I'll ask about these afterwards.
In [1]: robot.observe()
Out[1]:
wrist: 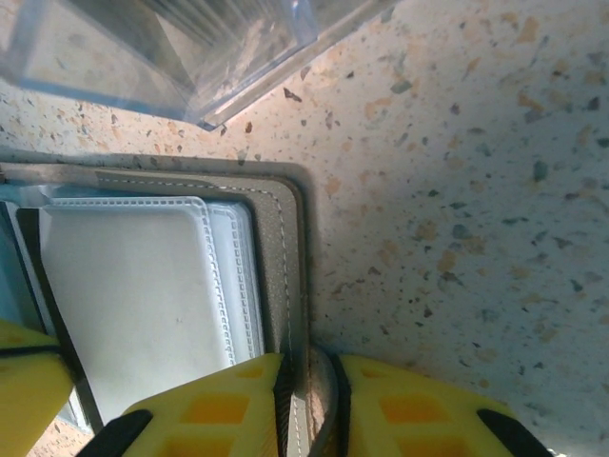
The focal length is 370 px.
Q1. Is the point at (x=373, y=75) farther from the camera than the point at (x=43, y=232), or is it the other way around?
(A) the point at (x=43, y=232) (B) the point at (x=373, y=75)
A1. A

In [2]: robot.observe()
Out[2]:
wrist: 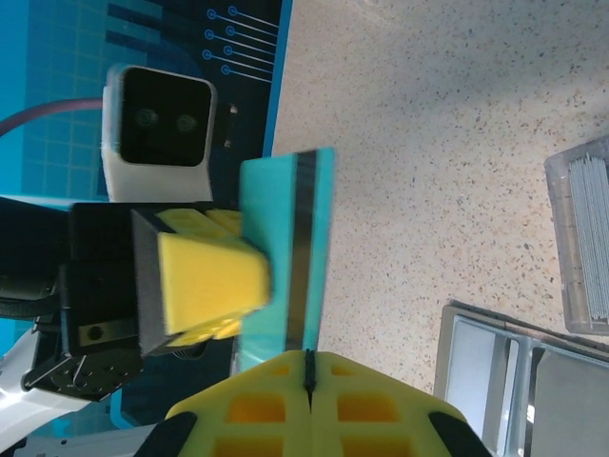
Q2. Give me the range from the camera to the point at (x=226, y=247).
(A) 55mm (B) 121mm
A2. B

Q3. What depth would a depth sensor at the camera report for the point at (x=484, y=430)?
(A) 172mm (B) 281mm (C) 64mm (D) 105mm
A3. B

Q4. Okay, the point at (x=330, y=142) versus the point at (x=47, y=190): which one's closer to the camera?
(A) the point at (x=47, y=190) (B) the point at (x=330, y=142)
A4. B

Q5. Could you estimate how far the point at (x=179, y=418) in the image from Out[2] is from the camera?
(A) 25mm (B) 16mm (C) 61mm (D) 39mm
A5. C

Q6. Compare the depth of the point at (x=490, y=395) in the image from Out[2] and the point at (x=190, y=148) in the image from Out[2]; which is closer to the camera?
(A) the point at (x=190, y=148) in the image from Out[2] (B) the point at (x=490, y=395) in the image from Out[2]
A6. A

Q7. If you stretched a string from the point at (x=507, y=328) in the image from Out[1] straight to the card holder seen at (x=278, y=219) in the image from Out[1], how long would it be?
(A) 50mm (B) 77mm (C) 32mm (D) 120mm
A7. A

